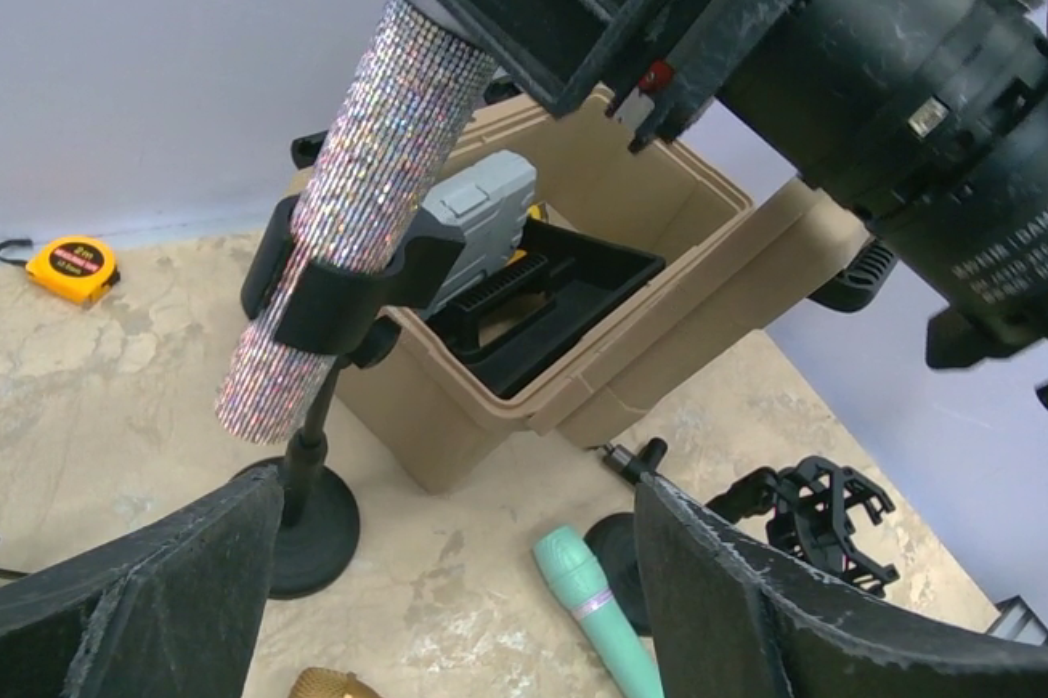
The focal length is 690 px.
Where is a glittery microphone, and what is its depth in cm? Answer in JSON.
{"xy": [421, 79], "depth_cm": 20.8}
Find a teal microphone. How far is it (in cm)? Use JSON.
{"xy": [567, 562], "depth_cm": 55.3}
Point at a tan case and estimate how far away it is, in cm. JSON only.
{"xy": [652, 201], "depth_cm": 77.8}
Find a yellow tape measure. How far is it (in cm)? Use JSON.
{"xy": [71, 265], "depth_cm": 57.1}
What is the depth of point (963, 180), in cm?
16.0
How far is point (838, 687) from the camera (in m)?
0.06
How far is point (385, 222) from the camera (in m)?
0.24
